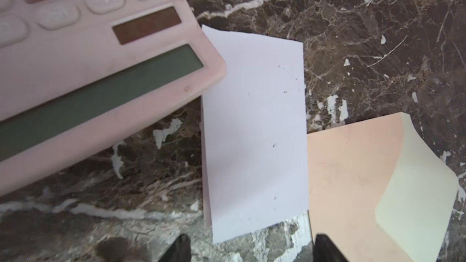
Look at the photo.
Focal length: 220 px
Moving at the same steady speed straight from the camera, which could the gripper reach first, the letter near <255, 136> or the pink calculator near <67, 46>?
The pink calculator.
If you stood behind the lens, would the pink calculator near <67, 46> be on your right compared to the letter near <255, 136>?
No.
Asked to hand over the right-hand one of the two as seen in the picture, which would you give, the peach envelope near <345, 184> or the letter near <255, 136>?
The peach envelope.
When painting this scene from back to front, would the pink calculator near <67, 46> be painted before the peach envelope near <345, 184>?
No.
The pink calculator near <67, 46> would fall on which page of a book spread, left or right, if the image is printed mirrored?
Right.
